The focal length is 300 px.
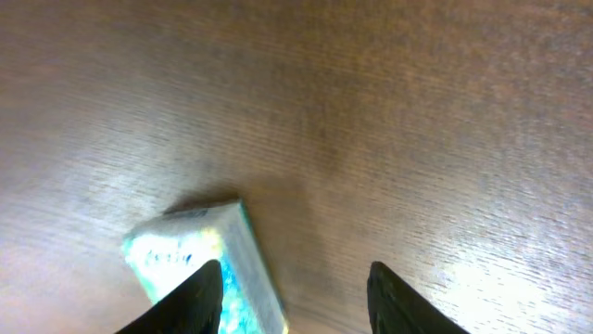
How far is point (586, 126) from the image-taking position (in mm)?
95

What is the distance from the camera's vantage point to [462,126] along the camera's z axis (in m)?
0.104

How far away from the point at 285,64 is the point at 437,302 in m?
0.119

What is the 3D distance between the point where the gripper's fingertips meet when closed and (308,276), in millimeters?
51

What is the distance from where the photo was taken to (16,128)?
0.158 meters

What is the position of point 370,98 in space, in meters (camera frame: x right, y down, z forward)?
(0.028, -0.024, 0.109)

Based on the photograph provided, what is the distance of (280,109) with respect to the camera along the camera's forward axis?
0.390ft

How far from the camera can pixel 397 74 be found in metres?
0.104

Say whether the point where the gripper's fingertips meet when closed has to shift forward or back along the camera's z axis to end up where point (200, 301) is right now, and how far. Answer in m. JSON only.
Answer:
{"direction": "back", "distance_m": 0.021}

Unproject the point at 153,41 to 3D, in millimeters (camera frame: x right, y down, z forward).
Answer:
(-58, -51, 123)

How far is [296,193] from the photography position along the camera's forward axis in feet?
0.424

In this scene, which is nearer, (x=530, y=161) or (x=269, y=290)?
(x=530, y=161)

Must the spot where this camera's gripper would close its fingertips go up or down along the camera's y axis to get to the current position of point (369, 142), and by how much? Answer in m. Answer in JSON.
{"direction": "up", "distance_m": 0.044}

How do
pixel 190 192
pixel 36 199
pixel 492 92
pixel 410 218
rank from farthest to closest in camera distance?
pixel 36 199
pixel 190 192
pixel 410 218
pixel 492 92

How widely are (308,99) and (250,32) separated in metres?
0.033

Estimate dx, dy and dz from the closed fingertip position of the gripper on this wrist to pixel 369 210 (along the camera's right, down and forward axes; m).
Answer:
(0.031, -0.017, 0.029)

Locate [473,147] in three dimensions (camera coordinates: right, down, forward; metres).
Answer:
(0.063, -0.007, 0.106)

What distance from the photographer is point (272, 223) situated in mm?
137

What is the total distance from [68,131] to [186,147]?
0.221ft

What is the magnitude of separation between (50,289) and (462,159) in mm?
256

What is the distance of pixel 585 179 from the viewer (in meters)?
0.100

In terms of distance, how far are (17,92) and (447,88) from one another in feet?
0.650

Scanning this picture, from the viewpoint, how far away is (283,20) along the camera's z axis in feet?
0.353

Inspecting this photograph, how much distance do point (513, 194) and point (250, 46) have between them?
11.1cm

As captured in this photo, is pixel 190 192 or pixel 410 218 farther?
pixel 190 192

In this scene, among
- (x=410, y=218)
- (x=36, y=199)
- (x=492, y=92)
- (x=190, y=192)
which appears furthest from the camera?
(x=36, y=199)
